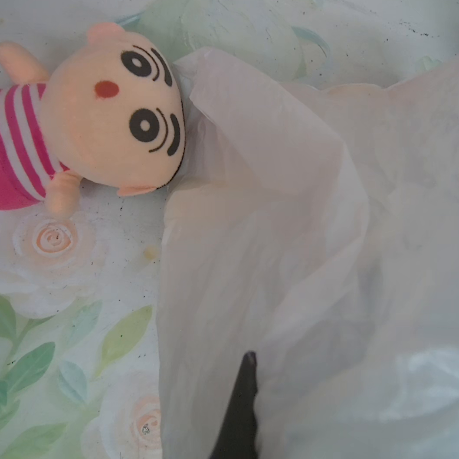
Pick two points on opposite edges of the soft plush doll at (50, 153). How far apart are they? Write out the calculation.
Real size: about 13.0 cm
Edge pixels: (31, 55), (63, 217)
Apparent size = sqrt((63 - 31)^2 + (217 - 55)^2) = 165 px
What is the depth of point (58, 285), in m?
0.253
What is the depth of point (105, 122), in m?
0.204
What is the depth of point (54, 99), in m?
0.198
